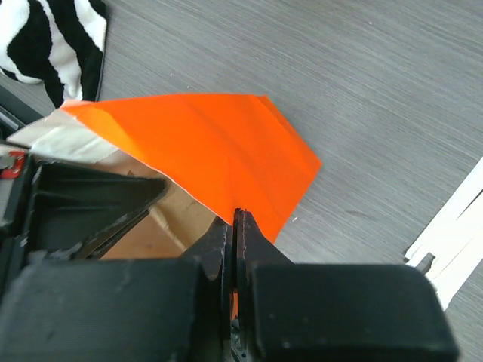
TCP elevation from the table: 275 mm.
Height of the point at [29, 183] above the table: 286 mm.
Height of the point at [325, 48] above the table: 0 mm.
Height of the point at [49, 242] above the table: 284 mm.
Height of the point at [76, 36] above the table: 27 mm.
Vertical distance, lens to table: 420 mm.
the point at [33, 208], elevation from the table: 290 mm.
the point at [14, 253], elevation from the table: 304 mm.
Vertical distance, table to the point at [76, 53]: 21 mm.
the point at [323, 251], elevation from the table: 0 mm.
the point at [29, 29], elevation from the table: 87 mm.
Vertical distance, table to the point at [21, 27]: 92 mm.
